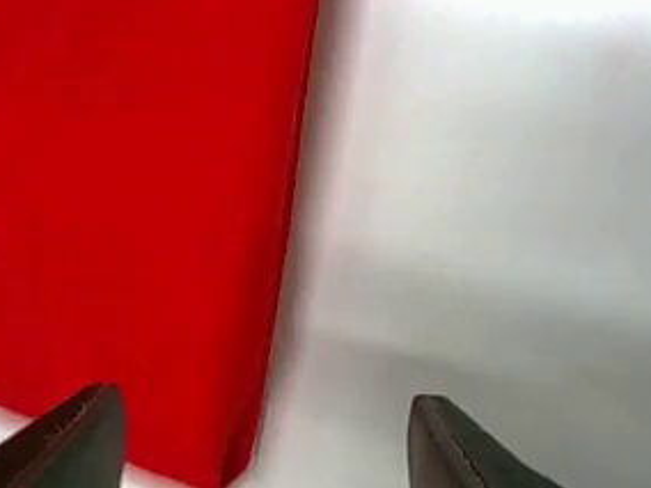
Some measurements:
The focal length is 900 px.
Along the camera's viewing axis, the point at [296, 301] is 21.3 cm out.
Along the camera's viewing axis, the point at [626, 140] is 17.1 cm out.
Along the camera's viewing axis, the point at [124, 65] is 21.3 cm out.
